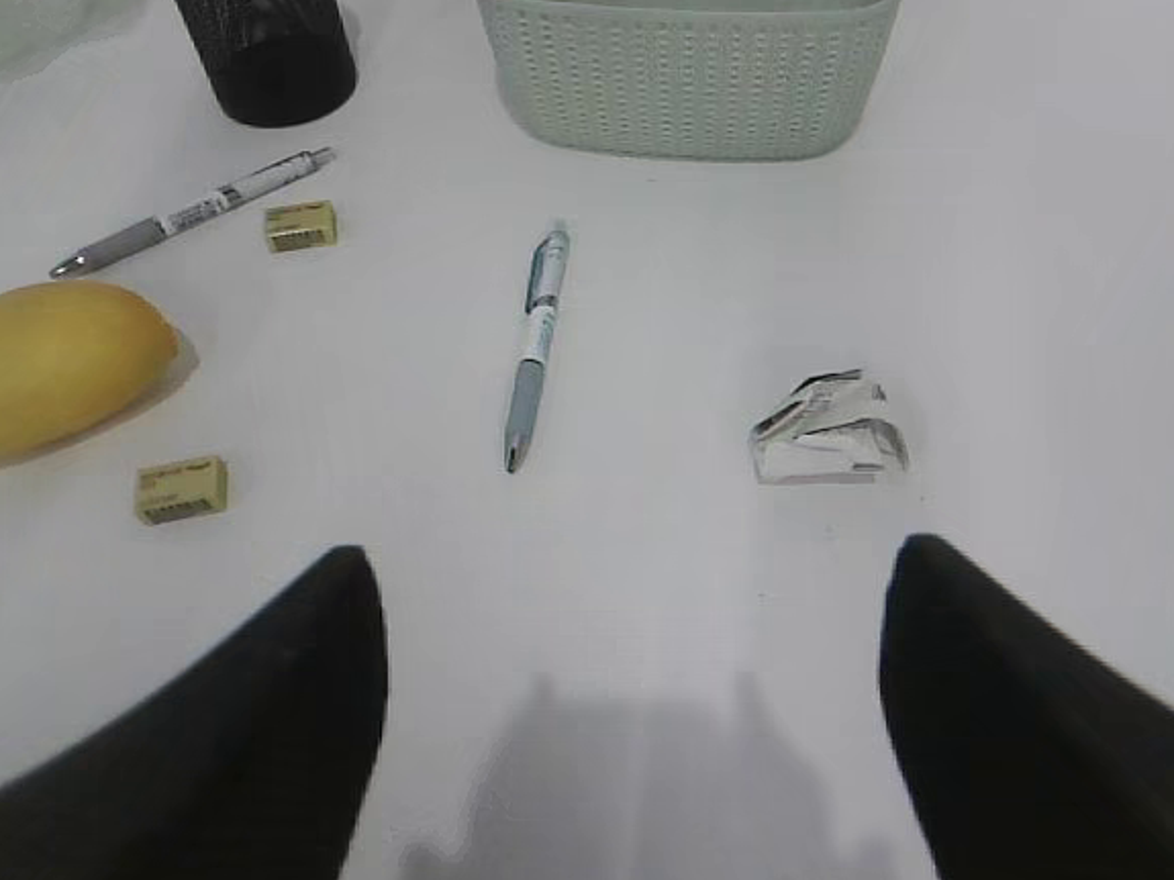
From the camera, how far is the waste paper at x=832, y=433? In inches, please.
15.8 in
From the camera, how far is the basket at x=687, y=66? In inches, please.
18.4 in
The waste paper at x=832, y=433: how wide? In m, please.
0.056 m
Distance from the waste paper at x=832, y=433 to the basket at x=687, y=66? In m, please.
0.190 m
